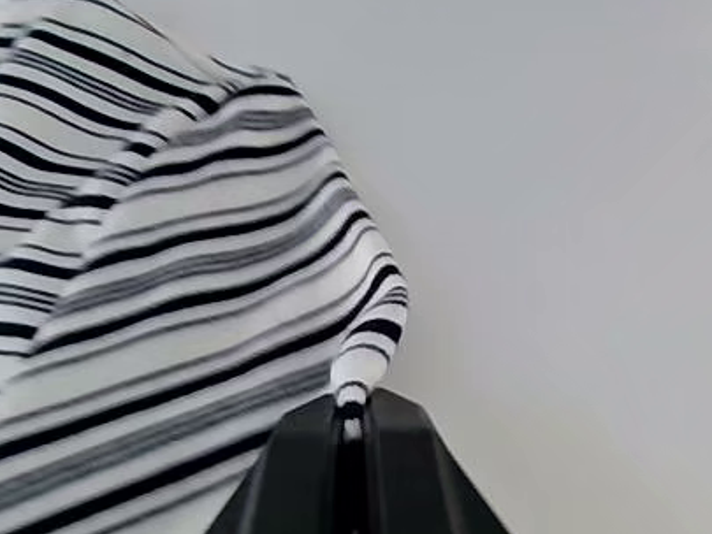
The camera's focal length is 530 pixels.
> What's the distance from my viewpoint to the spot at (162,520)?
about 9.5 cm
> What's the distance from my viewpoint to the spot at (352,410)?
about 9.0 cm
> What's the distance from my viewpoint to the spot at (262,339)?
about 11.5 cm
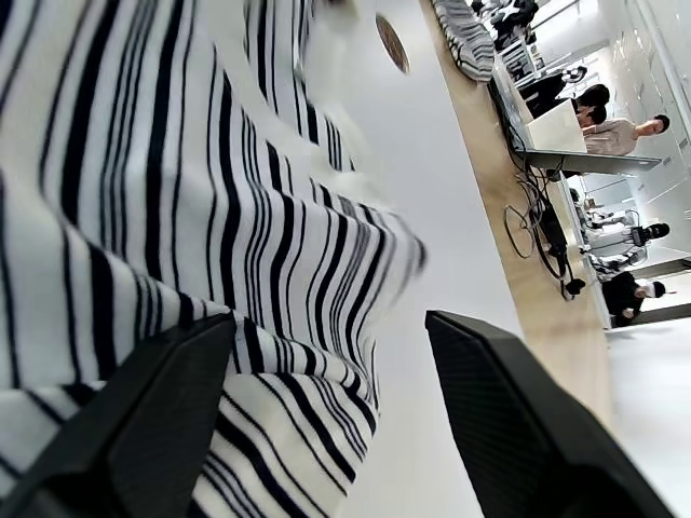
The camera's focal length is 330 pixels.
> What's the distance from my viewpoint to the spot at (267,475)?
about 9.6 cm
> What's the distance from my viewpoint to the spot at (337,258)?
about 13.6 cm
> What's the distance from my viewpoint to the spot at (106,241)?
about 8.1 cm
